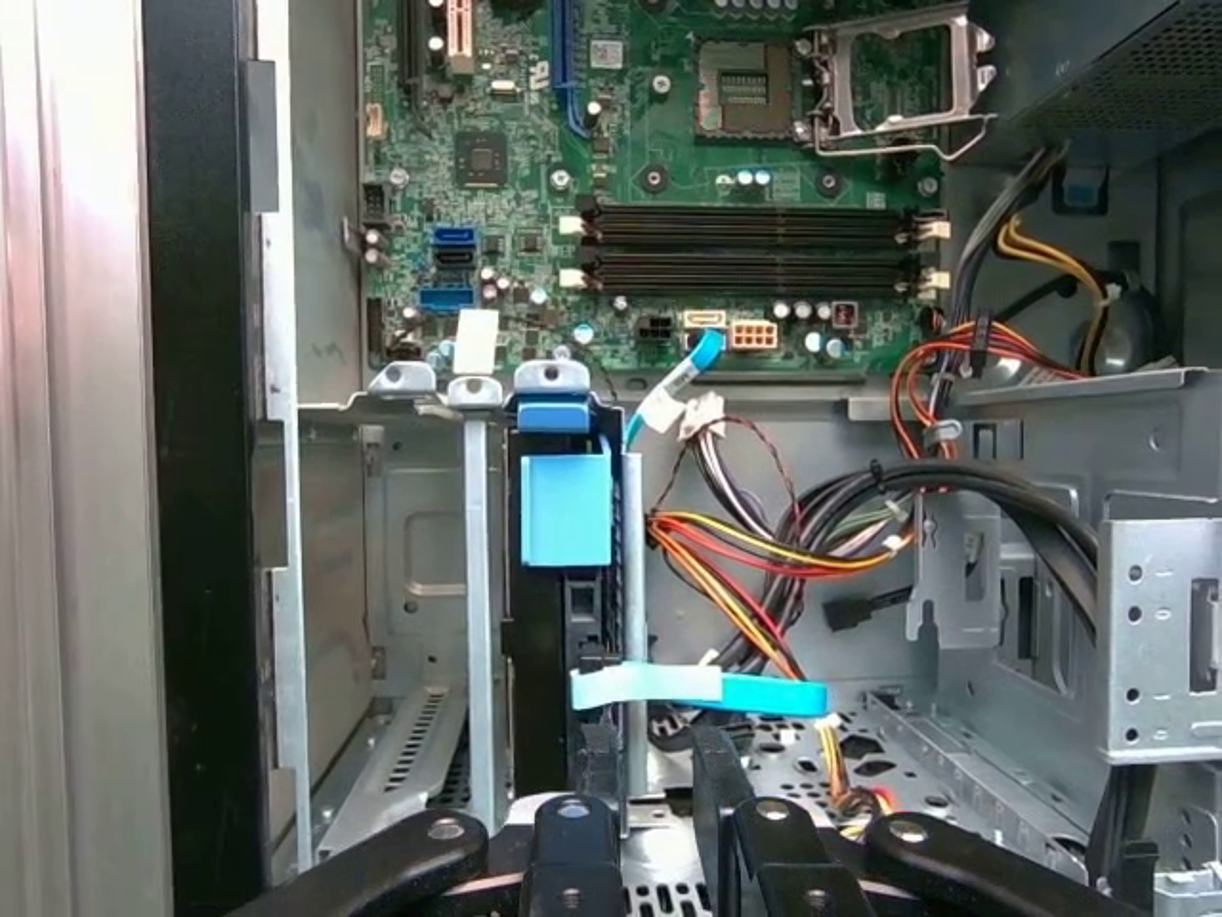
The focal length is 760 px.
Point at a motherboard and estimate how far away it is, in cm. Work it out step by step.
Position in the image: (596, 170)
Endpoints: (363, 187), (940, 187)
Size in the image = 940 - 363 = 577 px
Actual size ≈ 24.3 cm
Distance from the camera = focal length · actual size / size in the image = 760 · 24.3 / 577 = 32.0 cm
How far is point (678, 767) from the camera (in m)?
0.28
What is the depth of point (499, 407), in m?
0.18
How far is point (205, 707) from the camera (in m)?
0.16
